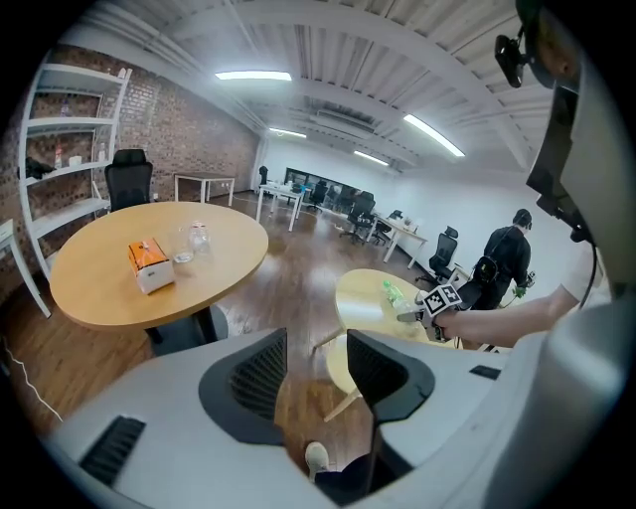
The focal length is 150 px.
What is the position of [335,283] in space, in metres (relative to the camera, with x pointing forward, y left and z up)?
(1.824, -0.218, -0.384)

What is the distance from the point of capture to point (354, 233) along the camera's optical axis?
3.586m

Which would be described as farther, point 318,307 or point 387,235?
point 387,235

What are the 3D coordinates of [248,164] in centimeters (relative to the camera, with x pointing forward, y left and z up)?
(500.5, 265.6, 341.7)

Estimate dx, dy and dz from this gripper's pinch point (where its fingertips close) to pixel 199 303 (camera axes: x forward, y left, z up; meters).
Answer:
(0.176, 0.283, -0.065)

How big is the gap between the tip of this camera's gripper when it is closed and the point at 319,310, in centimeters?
134.2

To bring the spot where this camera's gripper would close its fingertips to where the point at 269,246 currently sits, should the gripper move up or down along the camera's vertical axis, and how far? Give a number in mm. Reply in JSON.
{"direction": "up", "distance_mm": 156}

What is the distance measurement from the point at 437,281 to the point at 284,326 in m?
3.049

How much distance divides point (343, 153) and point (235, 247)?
232.82 inches

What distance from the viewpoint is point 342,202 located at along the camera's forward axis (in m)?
5.816

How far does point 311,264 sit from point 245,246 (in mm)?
1513

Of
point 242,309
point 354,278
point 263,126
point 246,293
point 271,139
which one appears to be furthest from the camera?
point 271,139

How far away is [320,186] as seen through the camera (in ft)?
18.266

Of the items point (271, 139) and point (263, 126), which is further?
point (271, 139)

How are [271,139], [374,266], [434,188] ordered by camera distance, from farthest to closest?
[271,139]
[434,188]
[374,266]

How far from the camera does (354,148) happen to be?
485.6 cm

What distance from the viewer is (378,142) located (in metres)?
3.669

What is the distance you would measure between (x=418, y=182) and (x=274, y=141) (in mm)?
5289

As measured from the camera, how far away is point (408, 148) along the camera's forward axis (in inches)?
138.75

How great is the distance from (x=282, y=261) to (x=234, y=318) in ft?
3.299

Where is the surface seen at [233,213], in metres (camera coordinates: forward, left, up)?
(0.852, 0.531, 0.249)

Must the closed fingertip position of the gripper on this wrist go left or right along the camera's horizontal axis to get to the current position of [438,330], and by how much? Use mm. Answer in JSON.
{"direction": "right", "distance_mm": 333}

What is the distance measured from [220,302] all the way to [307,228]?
2.649 meters

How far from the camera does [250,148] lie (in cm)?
466.6

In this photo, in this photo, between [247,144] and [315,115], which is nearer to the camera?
[315,115]

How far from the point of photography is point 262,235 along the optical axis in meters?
0.701

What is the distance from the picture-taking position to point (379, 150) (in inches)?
182.90
